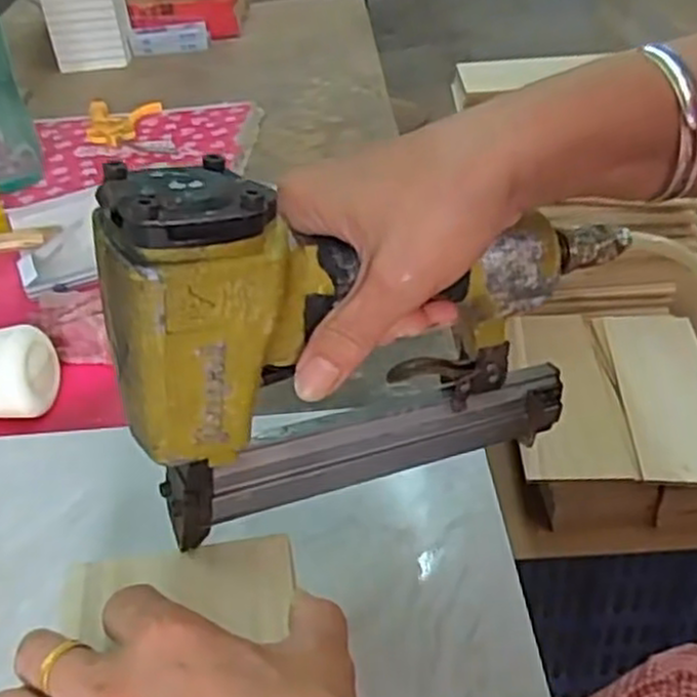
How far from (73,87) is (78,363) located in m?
0.750

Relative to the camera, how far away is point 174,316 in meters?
0.263

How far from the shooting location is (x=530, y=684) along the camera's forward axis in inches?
14.25

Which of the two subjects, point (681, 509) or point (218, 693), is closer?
point (218, 693)

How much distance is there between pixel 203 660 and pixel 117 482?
25.2 centimetres

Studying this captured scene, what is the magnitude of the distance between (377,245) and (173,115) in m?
0.872

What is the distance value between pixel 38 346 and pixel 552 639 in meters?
0.636

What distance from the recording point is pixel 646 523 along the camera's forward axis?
0.771 metres

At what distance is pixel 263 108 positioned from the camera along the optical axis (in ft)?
3.500

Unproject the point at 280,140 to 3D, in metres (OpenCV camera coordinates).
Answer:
(-0.083, -0.251, 0.972)

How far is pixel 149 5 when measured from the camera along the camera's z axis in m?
1.369

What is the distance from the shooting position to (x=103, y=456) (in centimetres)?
51.3

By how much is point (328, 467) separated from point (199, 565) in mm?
73

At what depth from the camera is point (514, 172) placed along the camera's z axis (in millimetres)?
291

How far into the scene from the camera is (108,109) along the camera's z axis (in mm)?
1113

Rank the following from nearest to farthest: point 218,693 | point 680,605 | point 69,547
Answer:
point 218,693 → point 69,547 → point 680,605

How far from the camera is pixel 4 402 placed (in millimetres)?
559

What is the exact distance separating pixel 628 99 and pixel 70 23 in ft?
3.990

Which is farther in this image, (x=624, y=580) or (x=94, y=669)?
(x=624, y=580)

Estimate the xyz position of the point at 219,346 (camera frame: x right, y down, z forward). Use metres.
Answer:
(-0.045, 0.000, 0.278)

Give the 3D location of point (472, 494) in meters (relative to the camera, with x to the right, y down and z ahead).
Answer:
(0.072, 0.086, 0.462)

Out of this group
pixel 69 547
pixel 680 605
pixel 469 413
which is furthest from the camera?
pixel 680 605

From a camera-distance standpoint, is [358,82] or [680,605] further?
[358,82]
